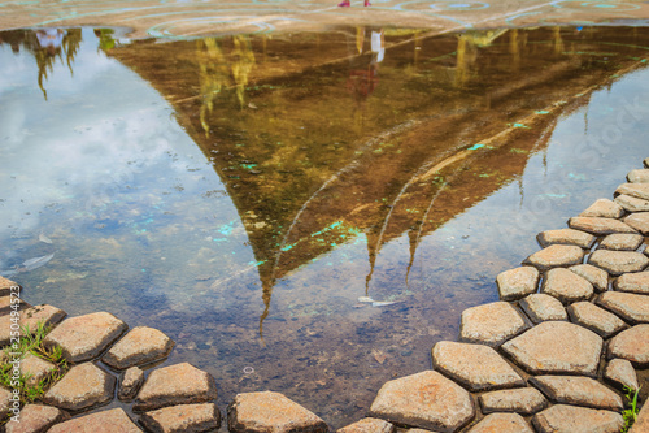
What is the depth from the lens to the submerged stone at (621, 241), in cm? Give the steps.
Opposite edges: (600, 242), (642, 241)
True size across the line of sight ≈ 23.9 cm
Size in pixels = √((642 − 600)² + (242 − 241)²) = 42 px
Focal length ≈ 520 px
Depth = focal length × true size ÷ size in pixels = 520 × 23.9 ÷ 42 = 295.9 cm
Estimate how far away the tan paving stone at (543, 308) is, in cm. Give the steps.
Opposite edges: (522, 310), (563, 305)
True size across the line of sight ≈ 19.2 cm
Size in pixels = √((563 − 522)² + (310 − 305)²) = 41 px
Depth = focal length × true size ÷ size in pixels = 520 × 19.2 ÷ 41 = 243.5 cm
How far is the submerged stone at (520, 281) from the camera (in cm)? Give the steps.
Opposite edges: (497, 289), (539, 277)
True size across the line of sight ≈ 22.4 cm
Size in pixels = √((539 − 497)² + (289 − 277)²) = 44 px
Depth = focal length × true size ÷ size in pixels = 520 × 22.4 ÷ 44 = 264.7 cm
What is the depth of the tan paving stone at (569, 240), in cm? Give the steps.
Opposite edges: (535, 237), (595, 239)
True size across the line of sight ≈ 34.9 cm
Size in pixels = √((595 − 535)² + (239 − 237)²) = 60 px
Depth = focal length × true size ÷ size in pixels = 520 × 34.9 ÷ 60 = 302.5 cm
